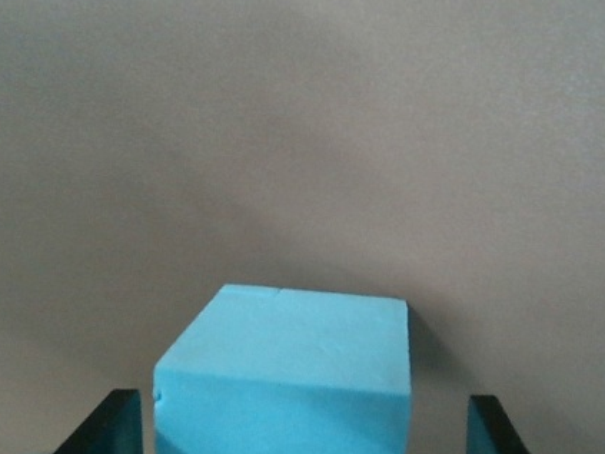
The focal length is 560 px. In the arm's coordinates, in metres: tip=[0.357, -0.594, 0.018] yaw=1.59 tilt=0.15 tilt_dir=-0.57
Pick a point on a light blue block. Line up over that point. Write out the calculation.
Light blue block: pixel (282, 428)
Going straight down, the gripper lands at: (305, 422)
Gap right in the picture ≈ 0.000 m
Gap up in the picture ≈ 0.020 m
Picture right, in the arm's axes = (cos(yaw), sin(yaw)) = (cos(1.59), sin(1.59)) = (-0.019, 1.000)
Picture up, in the arm's axes = (-sin(yaw), cos(yaw)) = (-1.000, -0.019)
Move = gap right * picture right + gap up * picture up = 0.000 * (-0.019, 1.000) + 0.020 * (-1.000, -0.019) = (-0.020, 0.000) m
Target = tip + move = (0.357, -0.594) + (-0.020, 0.000) = (0.337, -0.594) m
Distance to move = sqrt((-0.020)^2 + 0.000^2) = 0.02000 m
Lined up to begin with (within 0.02 m)? 0.02000 >= 0.02, so no
